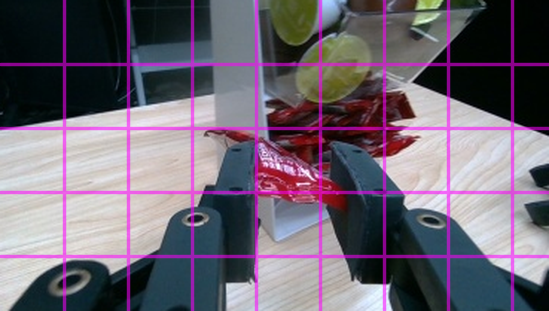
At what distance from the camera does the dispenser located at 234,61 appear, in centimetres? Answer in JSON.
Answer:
{"answer_cm": 27}
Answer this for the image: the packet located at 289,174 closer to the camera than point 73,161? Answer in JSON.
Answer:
{"answer": true}
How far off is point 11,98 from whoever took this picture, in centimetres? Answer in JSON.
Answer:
{"answer_cm": 153}
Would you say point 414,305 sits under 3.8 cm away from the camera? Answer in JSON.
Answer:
{"answer": false}
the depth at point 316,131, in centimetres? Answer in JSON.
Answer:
{"answer_cm": 25}
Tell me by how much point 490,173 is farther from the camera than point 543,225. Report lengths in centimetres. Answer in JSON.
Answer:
{"answer_cm": 8}
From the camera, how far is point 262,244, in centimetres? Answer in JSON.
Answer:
{"answer_cm": 29}
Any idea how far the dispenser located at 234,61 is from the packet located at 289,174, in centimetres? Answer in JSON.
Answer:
{"answer_cm": 20}
